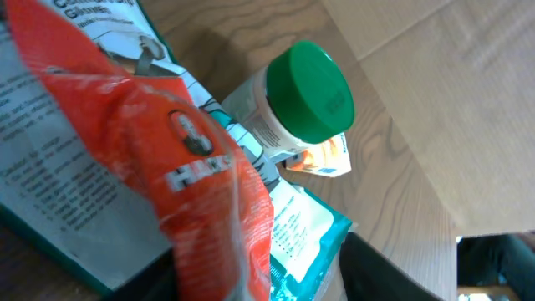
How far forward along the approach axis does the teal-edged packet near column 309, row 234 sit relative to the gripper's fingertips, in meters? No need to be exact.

Roughly 0.08 meters ahead of the tips.

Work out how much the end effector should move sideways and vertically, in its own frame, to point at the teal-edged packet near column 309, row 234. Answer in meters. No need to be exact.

You'd move 0.03 meters right and 0.07 meters down.

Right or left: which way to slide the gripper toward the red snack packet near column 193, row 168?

Left, no doubt.

